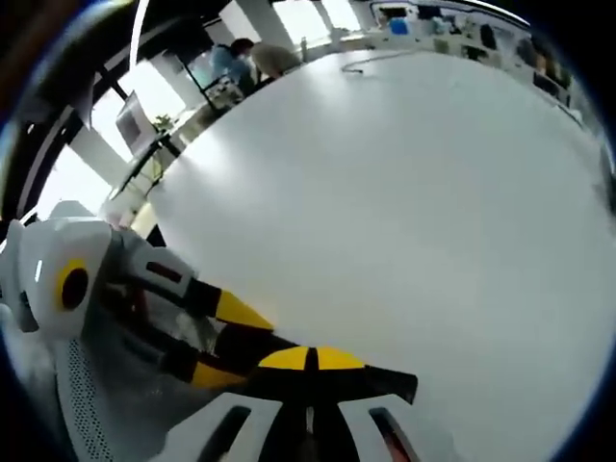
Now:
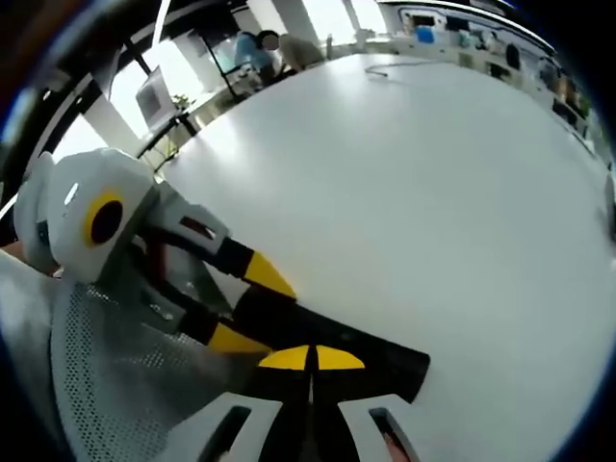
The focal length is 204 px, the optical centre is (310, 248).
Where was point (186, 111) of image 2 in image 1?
[166, 133]
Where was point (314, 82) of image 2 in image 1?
[292, 87]
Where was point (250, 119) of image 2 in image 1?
[232, 133]
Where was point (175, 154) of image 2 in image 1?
[160, 178]
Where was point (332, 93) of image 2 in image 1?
[310, 97]
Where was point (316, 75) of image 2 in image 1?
[293, 80]
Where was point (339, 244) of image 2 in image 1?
[323, 261]
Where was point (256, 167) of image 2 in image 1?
[238, 185]
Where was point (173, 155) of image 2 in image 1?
[158, 180]
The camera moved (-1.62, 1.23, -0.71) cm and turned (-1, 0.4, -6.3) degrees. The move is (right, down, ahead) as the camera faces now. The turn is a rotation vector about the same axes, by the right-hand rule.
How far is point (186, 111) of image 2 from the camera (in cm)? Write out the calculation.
Match in image 1: (166, 133)
Lens distortion: too large to triangulate
Estimated depth ≈ 54.2 cm
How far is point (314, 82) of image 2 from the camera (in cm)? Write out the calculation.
Match in image 1: (292, 87)
Lens distortion: too large to triangulate
Estimated depth ≈ 48.8 cm
